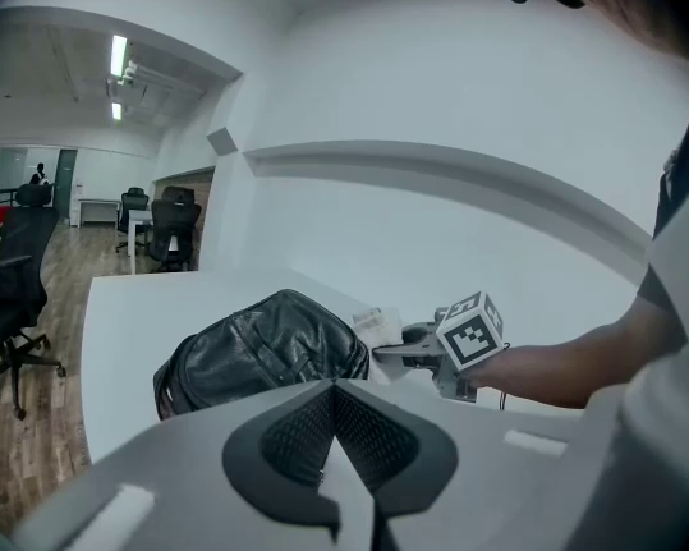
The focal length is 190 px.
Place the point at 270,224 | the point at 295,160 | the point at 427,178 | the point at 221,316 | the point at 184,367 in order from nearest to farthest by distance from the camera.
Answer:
the point at 184,367
the point at 221,316
the point at 427,178
the point at 295,160
the point at 270,224

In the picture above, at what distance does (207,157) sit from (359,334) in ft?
8.199

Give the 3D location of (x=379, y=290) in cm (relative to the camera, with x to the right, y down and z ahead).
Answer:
(17.0, 7.5, 94.1)

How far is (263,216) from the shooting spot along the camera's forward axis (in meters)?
1.346

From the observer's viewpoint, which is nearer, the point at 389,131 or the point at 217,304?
the point at 217,304

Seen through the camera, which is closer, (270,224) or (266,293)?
(266,293)

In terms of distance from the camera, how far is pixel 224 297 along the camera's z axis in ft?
1.880

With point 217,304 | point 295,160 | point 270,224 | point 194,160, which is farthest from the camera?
point 194,160

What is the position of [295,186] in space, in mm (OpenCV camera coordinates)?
(-310, -586, 1182)

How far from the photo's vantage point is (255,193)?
139.8 cm

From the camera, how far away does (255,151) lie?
1.182 m

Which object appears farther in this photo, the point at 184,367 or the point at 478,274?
the point at 478,274

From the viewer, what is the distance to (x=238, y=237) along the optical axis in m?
1.442

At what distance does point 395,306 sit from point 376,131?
803 mm

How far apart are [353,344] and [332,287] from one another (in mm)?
775

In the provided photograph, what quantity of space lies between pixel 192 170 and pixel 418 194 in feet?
8.830

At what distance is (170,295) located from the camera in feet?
1.516

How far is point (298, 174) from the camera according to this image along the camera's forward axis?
1.167 m

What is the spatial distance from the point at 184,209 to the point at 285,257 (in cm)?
136.5

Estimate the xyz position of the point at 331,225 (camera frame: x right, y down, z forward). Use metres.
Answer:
(-0.070, -0.278, 1.058)

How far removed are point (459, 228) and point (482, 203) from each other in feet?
0.472

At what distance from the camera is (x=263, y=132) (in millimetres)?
1115

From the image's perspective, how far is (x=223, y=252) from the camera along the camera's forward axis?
1.381m
